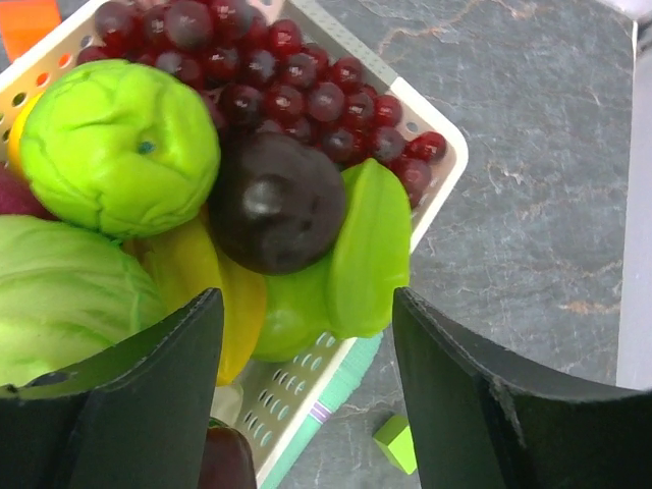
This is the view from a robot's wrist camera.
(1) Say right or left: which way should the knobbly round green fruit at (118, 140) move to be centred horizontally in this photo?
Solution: Right
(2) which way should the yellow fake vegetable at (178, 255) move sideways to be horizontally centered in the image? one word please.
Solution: Right
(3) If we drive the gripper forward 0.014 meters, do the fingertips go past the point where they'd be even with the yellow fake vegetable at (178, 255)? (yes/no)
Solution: No
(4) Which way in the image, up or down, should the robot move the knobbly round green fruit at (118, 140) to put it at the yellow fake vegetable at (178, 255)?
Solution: Down
